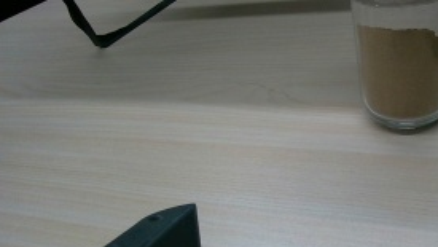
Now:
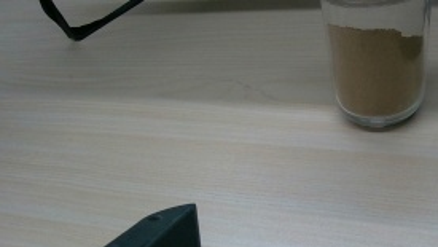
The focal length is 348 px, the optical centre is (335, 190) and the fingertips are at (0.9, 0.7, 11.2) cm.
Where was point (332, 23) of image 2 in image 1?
[362, 24]
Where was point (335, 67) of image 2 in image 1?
[363, 69]
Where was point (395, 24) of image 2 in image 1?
[428, 24]
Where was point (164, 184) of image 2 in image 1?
[192, 188]
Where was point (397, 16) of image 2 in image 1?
[429, 16]
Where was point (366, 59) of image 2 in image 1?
[397, 60]
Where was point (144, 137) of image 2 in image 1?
[171, 142]
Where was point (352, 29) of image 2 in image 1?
[383, 29]
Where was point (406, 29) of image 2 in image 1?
out of view
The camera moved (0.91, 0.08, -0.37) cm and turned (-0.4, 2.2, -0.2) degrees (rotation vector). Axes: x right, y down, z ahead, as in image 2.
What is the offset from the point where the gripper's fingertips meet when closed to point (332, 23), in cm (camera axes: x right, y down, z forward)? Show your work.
In image 1: (362, 24)
Lens distortion: small
Corrected for the turn = (362, 24) rotated by (0.4, -2.2, 0.2) degrees = (349, 21)
Disparity in x = 349 - 332 = 17 px
Pixels from centre = 349 - 335 = 14 px
Depth = (focal length · move right - pixels from centre · move ahead) / disparity = (348 · 0.91 - 14 · (-0.37)) / 17 = (316.68 - (-5.18)) / 17 = 321.86 / 17 = 18.9 cm
Right of the camera = (x - centre x) · depth / focal length = (332 - 335) · 18.9 / 348 = -0.2 cm
Down from the camera = (y - centre y) · depth / focal length = (23 - 190) · 18.9 / 348 = -9.1 cm
Offset = (right, down, depth) - fingertips = (-0.2, -9.1, 18.9) - (0.9, 0.7, 11.2) = (-1.1, -9.8, 7.7) cm
If I closed now, would that point be between the fingertips? no
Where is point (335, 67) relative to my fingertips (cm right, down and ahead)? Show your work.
In image 1: (363, 69)
Lens distortion: small
Corrected for the turn = (363, 69) rotated by (0.4, -2.2, 0.2) degrees = (350, 67)
Disparity in x = 350 - 335 = 15 px
Pixels from centre = 350 - 335 = 15 px
Depth = (focal length · move right - pixels from centre · move ahead) / disparity = (348 · 0.91 - 15 · (-0.37)) / 15 = (316.68 - (-5.55)) / 15 = 322.23 / 15 = 21.5 cm
Right of the camera = (x - centre x) · depth / focal length = (335 - 335) · 21.5 / 348 = 0.0 cm
Down from the camera = (y - centre y) · depth / focal length = (67 - 190) · 21.5 / 348 = -7.6 cm
Offset = (right, down, depth) - fingertips = (0.0, -7.6, 21.5) - (0.9, 0.7, 11.2) = (-0.9, -8.3, 10.3) cm
If I closed now, would that point be between the fingertips? no
